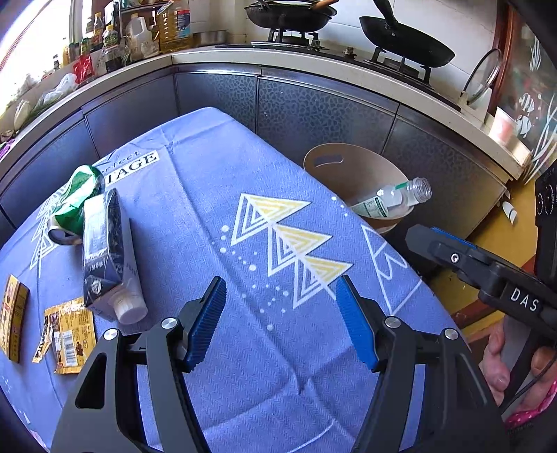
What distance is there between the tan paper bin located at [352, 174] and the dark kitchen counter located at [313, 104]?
Best guess: 8.4 inches.
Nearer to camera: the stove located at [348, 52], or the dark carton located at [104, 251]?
Pretty sure it's the dark carton.
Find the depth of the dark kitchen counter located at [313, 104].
Depth: 19.1 inches.
